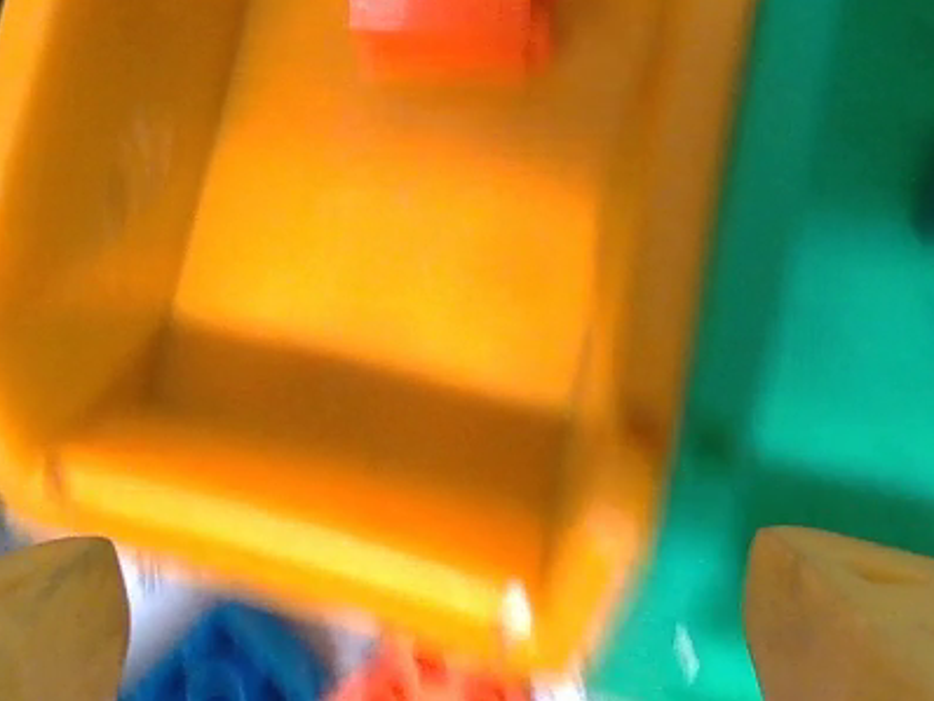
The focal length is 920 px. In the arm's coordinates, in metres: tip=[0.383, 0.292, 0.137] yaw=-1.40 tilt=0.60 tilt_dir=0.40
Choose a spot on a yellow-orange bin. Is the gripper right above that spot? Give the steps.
Yellow-orange bin: pixel (301, 327)
Going straight down, the gripper lands at: (509, 454)
Offset right in the picture ≈ -0.048 m
Offset up in the picture ≈ 0.030 m
Picture right, in the arm's axes = (cos(yaw), sin(yaw)) = (cos(-1.40), sin(-1.40)) = (0.170, -0.985)
Picture up, in the arm's axes = (-sin(yaw), cos(yaw)) = (0.985, 0.170)
Move = offset right × picture right + offset up × picture up = -0.048 × (0.170, -0.985) + 0.030 × (0.985, 0.170) = (0.021, 0.052) m
Goal = tip + move = (0.383, 0.292) + (0.021, 0.052) = (0.404, 0.344) m
Length of the move = √(0.021² + 0.052²) = 0.056 m
Lined up (within 0.02 m)? 0.056 ≥ 0.02, so no
